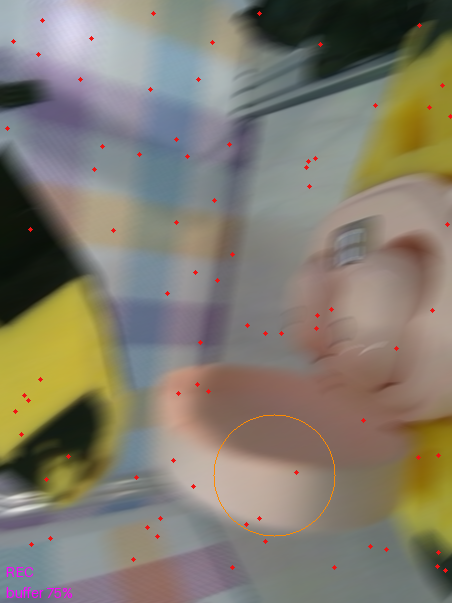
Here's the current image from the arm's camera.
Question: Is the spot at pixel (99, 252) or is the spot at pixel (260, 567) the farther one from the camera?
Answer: The spot at pixel (99, 252).

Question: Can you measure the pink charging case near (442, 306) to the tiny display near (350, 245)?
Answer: About 26mm.

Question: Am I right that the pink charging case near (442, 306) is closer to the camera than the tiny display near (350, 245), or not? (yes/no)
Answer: Yes.

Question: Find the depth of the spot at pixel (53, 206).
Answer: About 629mm.

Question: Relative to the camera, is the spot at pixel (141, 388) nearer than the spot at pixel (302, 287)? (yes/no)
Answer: No.

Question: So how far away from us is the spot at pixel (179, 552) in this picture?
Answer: About 672mm.

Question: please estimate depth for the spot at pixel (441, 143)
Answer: About 54mm.

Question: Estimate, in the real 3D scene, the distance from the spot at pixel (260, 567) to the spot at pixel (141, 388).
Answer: About 368mm.

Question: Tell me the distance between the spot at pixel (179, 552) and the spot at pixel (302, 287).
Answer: About 731mm.

